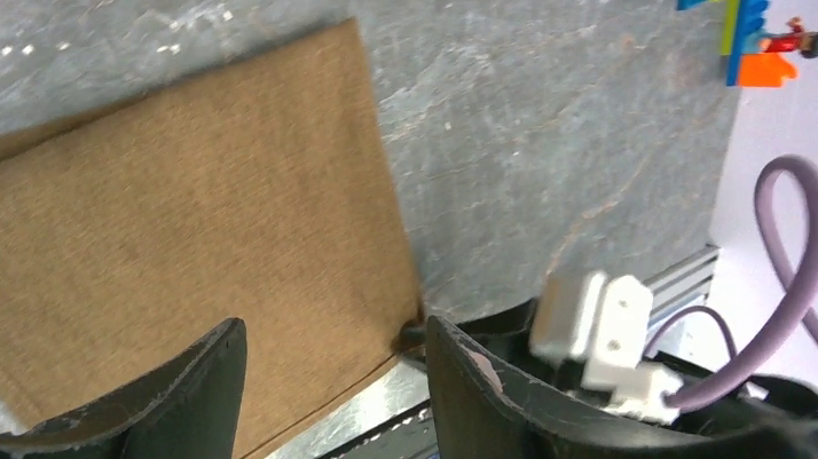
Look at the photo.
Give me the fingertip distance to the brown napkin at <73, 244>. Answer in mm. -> 154 mm.
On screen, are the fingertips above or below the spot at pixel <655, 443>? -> Above.
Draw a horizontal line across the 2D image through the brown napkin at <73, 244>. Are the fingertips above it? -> No.
